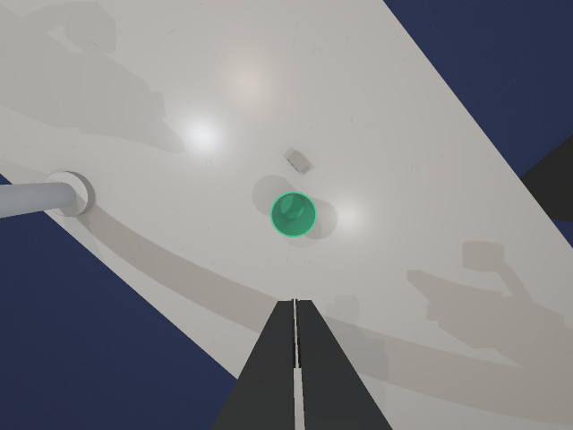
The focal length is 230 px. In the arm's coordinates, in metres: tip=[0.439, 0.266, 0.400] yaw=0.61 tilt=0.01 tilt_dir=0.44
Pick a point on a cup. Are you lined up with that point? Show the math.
Cup: pixel (293, 214)
Going straight down, the gripper lands at: (288, 207)
Error right in the image ≈ 0.009 m
Error up in the image ≈ -0.016 m
Image right, in the arm's axes = (cos(yaw), sin(yaw)) = (cos(0.61), sin(0.61)) = (0.820, 0.573)
Image up, in the arm's axes = (-sin(yaw), cos(yaw)) = (-0.573, 0.820)
Move = error right * image right + error up * image up = 0.009 * (0.820, 0.573) + (-0.016) * (-0.573, 0.820) = (0.017, -0.008) m
New position = tip + move = (0.439, 0.266) + (0.017, -0.008) = (0.456, 0.258) m
Length of the move = sqrt(0.017^2 + (-0.008)^2) = 0.019 m
Lined up (within 0.02 m)? 0.019 < 0.02, so yes
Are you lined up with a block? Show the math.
Block: pixel (297, 160)
Going straight down, the gripper lands at: (288, 207)
Error right in the image ≈ 0.021 m
Error up in the image ≈ 0.091 m
Image right, in the arm's axes = (cos(yaw), sin(yaw)) = (cos(0.61), sin(0.61)) = (0.820, 0.573)
Image up, in the arm's axes = (-sin(yaw), cos(yaw)) = (-0.573, 0.820)
Move = error right * image right + error up * image up = 0.021 * (0.820, 0.573) + 0.091 * (-0.573, 0.820) = (-0.035, 0.087) m
New position = tip + move = (0.439, 0.266) + (-0.035, 0.087) = (0.404, 0.353) m
Length of the move = sqrt((-0.035)^2 + 0.087^2) = 0.094 m
Lined up (within 0.02 m)? 0.094 >= 0.02, so no
